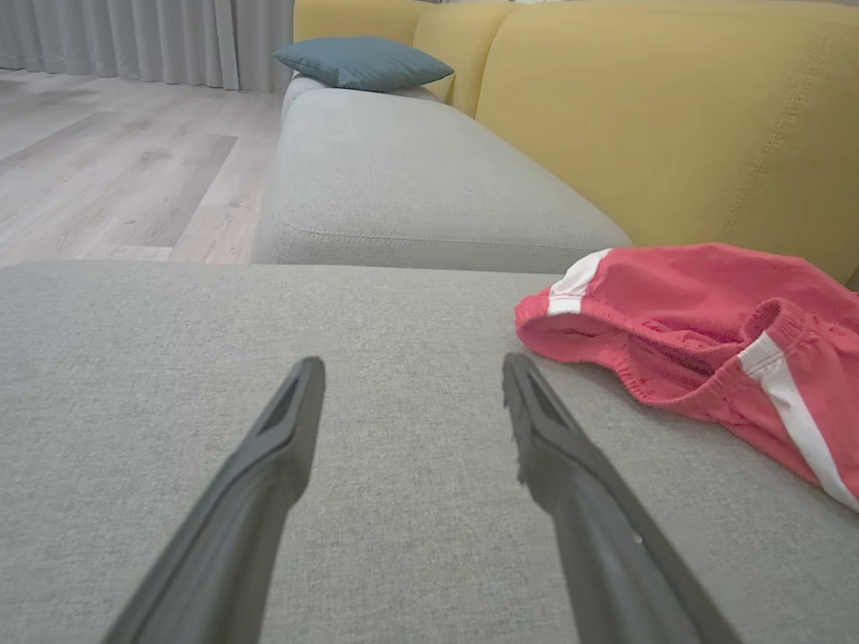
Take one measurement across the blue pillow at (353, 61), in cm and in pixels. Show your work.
Physical size ≈ 65.6 cm
Edges: (273, 53), (453, 71)
Apparent size = √((453 − 273)² + (71 − 53)²) = 181 px
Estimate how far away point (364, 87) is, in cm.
145.7
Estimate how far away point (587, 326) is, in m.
0.288
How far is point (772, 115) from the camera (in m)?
0.534
